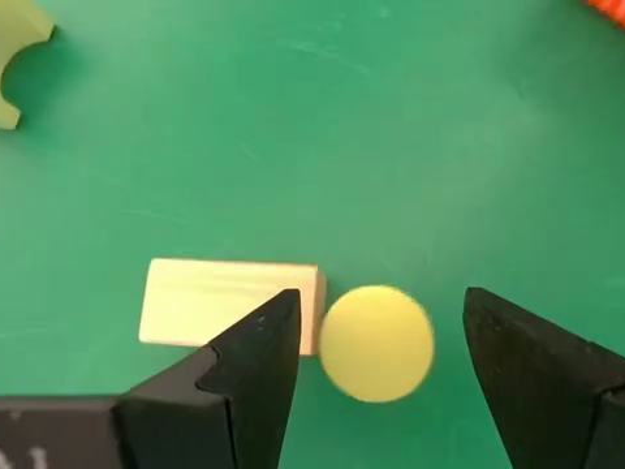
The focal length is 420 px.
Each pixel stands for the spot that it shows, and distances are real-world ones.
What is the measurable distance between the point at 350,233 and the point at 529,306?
7.3cm

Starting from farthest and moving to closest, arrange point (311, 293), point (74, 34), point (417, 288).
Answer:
point (74, 34), point (417, 288), point (311, 293)

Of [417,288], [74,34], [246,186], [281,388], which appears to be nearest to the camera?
[281,388]

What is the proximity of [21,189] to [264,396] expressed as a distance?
18.0 centimetres

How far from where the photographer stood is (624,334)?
5.70 inches

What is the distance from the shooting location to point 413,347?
100mm

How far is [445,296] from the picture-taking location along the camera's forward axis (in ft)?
0.517

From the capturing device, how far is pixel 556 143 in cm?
16.5

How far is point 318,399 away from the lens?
0.156m

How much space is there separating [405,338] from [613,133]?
13.5cm

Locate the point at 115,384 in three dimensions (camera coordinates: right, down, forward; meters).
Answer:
(-0.077, 0.059, 0.169)

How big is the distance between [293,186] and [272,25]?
8.0 cm

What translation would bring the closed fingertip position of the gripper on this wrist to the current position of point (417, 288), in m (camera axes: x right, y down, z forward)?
(0.023, 0.001, 0.052)

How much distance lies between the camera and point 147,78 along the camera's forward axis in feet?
0.658

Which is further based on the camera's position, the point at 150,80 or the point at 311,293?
the point at 150,80

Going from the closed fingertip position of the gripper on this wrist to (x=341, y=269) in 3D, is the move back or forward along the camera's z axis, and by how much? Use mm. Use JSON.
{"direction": "forward", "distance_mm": 58}

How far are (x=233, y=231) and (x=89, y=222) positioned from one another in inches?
2.54

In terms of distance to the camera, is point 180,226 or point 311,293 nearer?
point 311,293

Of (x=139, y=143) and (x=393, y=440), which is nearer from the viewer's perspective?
(x=393, y=440)

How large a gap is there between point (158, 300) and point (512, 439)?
11.4 cm

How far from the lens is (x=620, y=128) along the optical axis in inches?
6.40

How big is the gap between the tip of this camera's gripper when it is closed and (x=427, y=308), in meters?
0.057

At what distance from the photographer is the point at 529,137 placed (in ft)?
0.550

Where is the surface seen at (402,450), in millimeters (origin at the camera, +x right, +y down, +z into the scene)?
(32, 77, 148)

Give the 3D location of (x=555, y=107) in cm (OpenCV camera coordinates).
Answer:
(10.1, -5.3, 16.9)

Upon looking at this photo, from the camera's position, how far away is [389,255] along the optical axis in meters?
0.165

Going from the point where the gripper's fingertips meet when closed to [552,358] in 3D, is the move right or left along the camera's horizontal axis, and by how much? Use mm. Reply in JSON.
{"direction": "right", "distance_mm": 21}
